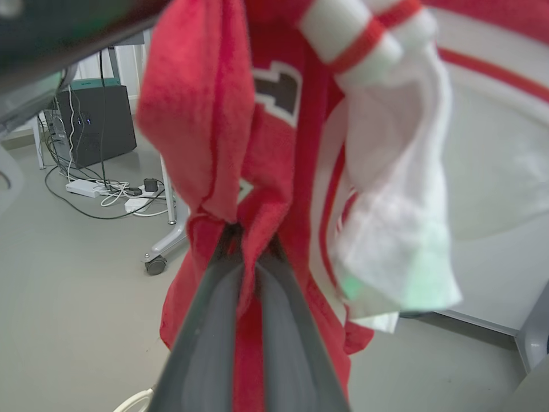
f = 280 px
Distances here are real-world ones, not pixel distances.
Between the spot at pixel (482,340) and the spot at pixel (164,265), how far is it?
34.4 inches

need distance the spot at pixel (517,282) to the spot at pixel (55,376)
38.8 inches

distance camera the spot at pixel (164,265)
33.6 inches

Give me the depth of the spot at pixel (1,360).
22.2 inches

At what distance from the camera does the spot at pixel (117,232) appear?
41.5 inches

